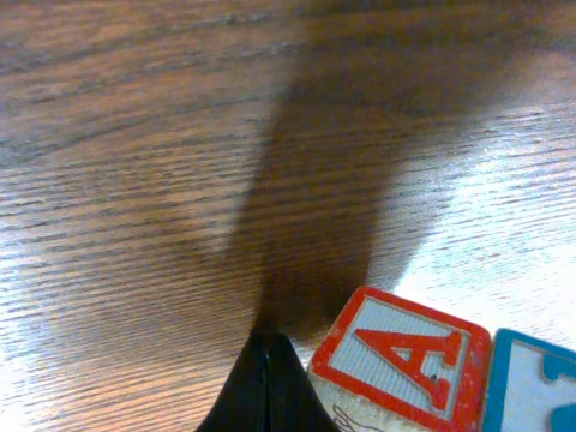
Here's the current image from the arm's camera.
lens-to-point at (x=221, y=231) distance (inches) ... 3.1
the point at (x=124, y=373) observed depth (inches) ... 3.5
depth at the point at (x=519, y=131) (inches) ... 3.4
